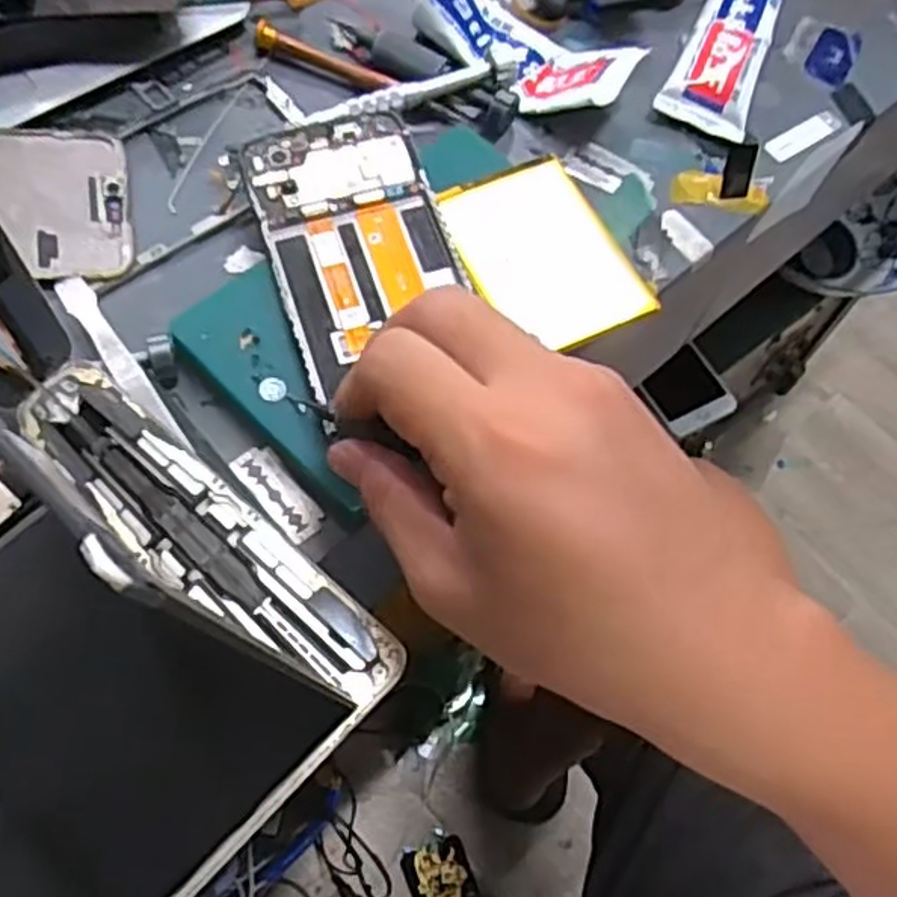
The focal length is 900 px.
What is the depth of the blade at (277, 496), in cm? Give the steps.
Edges: (244, 451), (315, 536)
True size ≈ 4.2 cm
Apparent size = √((315 − 244)² + (536 − 451)²) = 111 px
Distance = focal length × true size / apparent size = 900 × 4.2 / 111 = 34.1 cm
